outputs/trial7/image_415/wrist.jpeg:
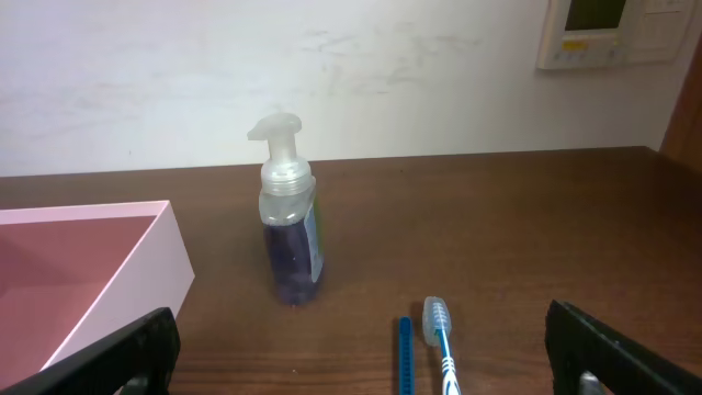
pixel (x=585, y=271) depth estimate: 35.6 cm
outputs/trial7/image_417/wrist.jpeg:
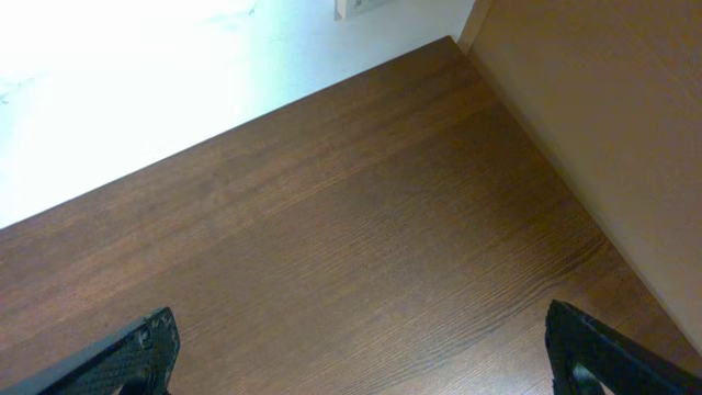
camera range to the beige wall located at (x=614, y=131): 46.0 cm
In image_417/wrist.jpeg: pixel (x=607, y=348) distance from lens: 6.9 cm
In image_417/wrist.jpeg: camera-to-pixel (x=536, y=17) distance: 49.9 cm
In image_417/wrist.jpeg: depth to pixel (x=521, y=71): 55.8 cm
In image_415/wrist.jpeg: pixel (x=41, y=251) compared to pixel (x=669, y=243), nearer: Pixel (x=41, y=251)
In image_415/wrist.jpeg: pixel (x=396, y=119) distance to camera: 59.8 cm
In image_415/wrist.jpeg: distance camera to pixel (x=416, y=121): 60.0 cm
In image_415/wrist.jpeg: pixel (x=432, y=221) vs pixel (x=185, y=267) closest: Pixel (x=185, y=267)
